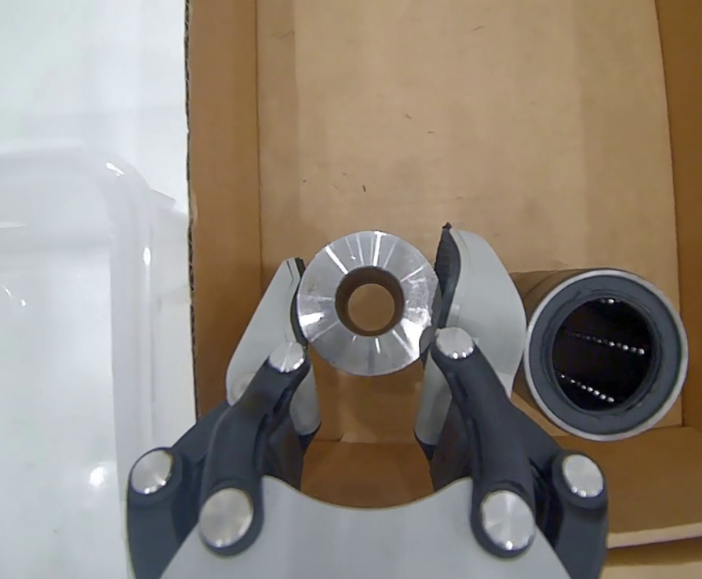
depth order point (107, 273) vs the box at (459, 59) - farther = Point (107, 273).
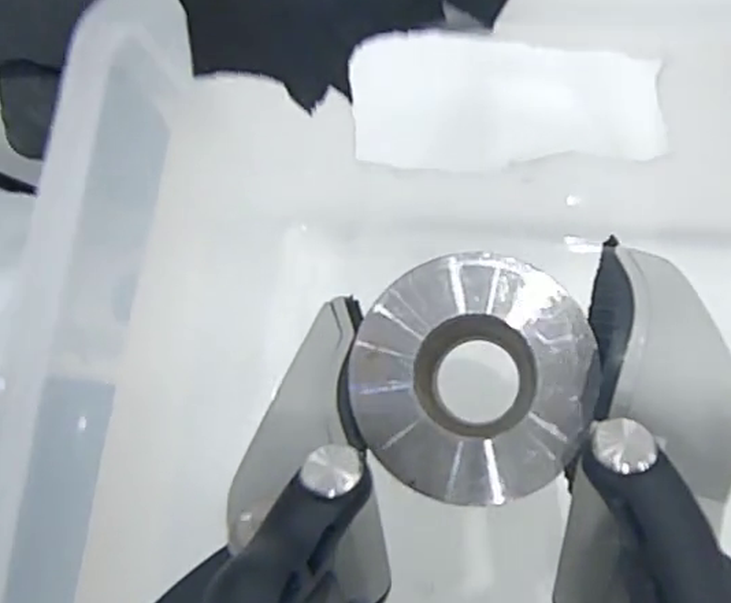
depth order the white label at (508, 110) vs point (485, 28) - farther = The white label at (508, 110).
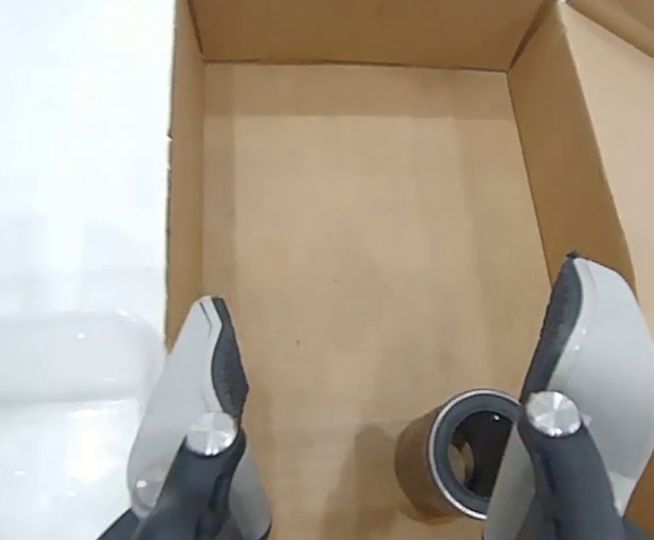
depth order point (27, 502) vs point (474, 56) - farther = Point (474, 56).
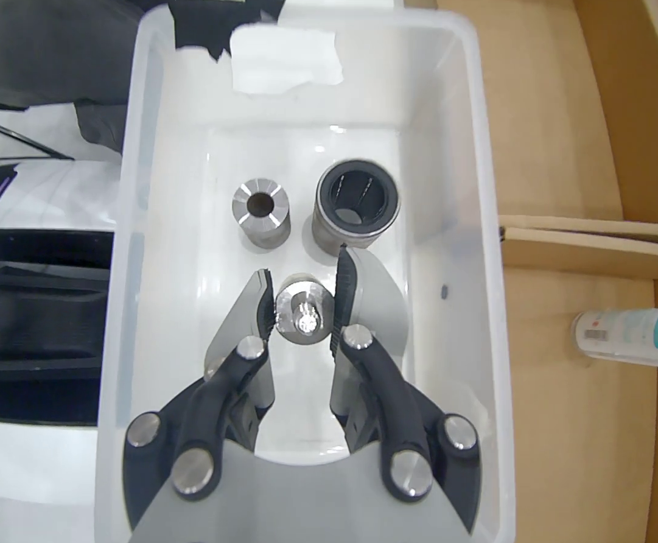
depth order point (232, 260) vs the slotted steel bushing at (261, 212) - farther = Point (232, 260).
